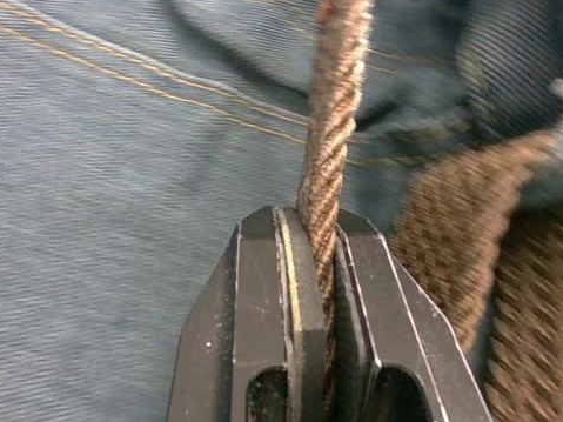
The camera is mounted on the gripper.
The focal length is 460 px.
Estimate the camera's range to the surface at <257, 114>. No need to be exact. Write numbers in words.
Answer: Thirteen centimetres
Is the surface at <430, 390> less than 10 centimetres out from the lens?
Answer: Yes
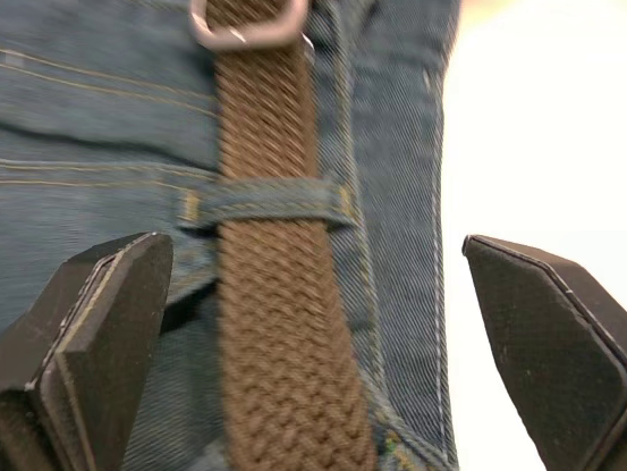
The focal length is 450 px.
Estimate the camera's range to the surface at <170, 144>. No need to be exact. Write numbers in words.
Answer: Fourteen centimetres
Is the surface at <218, 237> less than 7 centimetres out from the lens?
Answer: No
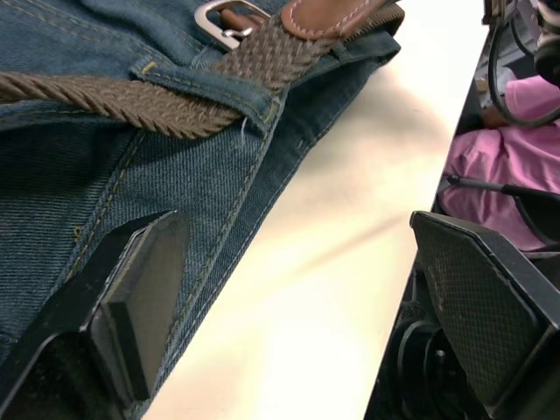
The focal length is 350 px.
Estimate the camera's range to the surface at <219, 149>. No need to be exact. Write numbers in words.
Answer: Eleven centimetres
Is the surface at <427, 247> less than 14 centimetres out from the lens?
Answer: Yes
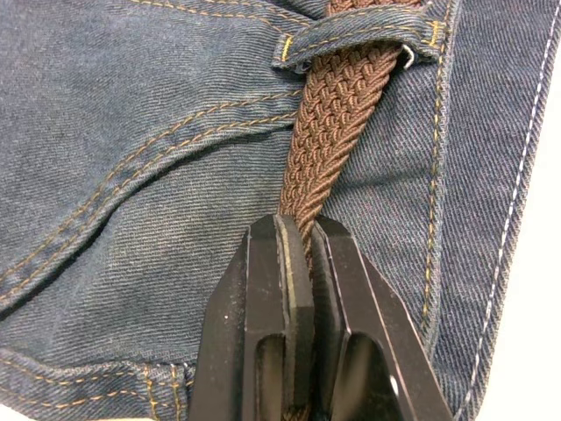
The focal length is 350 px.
Estimate the camera's range to the surface at <116, 177>. No need to be exact. Write numbers in words.
Answer: Ten centimetres
Is the surface at <60, 355> less than 5 centimetres out from the lens?
Answer: No
